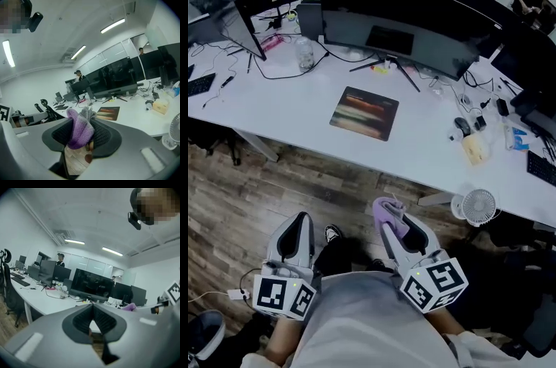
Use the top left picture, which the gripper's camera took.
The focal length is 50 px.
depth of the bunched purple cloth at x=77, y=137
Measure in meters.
0.076m
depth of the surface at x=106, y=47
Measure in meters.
2.402m
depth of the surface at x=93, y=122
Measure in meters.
0.090m
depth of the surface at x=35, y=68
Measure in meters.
1.814m
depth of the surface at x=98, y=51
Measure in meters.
2.686m
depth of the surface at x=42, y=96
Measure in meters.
2.228m
